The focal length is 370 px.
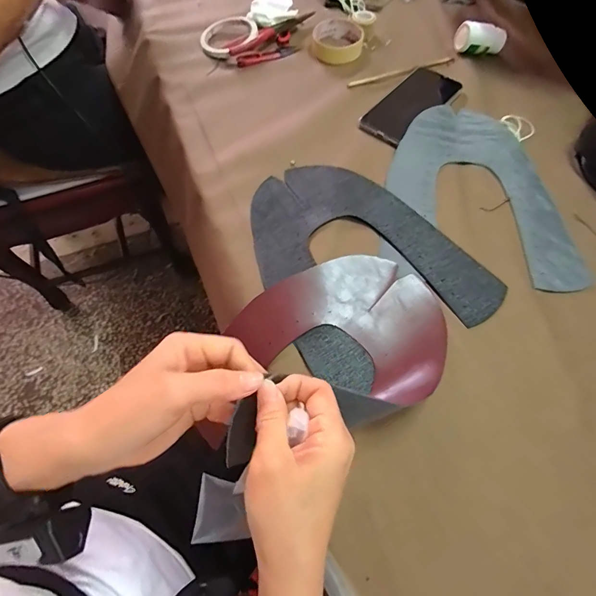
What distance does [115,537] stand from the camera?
13.18 inches

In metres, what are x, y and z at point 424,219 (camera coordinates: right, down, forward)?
(0.149, -0.093, 0.437)

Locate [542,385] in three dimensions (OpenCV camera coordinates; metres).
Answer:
(0.238, 0.086, 0.360)

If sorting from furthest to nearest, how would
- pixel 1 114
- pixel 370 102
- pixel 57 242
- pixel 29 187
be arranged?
pixel 57 242 > pixel 29 187 > pixel 1 114 > pixel 370 102

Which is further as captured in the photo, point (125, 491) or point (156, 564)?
point (125, 491)

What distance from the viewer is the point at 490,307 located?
0.38 m

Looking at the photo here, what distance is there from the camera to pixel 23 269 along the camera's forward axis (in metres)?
0.91

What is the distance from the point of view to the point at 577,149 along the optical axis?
49.3 centimetres

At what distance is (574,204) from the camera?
17.65 inches

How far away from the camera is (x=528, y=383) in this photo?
364mm

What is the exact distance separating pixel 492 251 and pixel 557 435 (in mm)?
195

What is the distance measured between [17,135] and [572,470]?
3.180 feet

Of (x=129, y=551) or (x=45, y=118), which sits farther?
(x=45, y=118)

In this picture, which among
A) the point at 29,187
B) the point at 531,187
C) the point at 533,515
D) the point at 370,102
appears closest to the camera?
the point at 533,515

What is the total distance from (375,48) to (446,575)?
0.69m

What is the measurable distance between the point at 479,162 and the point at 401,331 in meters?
0.27

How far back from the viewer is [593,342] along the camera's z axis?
1.184 feet

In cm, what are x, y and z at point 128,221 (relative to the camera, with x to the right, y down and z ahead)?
(-59.6, -26.9, 129.5)

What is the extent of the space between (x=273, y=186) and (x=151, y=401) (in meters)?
0.32

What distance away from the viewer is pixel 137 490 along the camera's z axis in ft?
1.32

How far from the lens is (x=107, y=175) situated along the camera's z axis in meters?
0.81

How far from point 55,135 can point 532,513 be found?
92.1cm
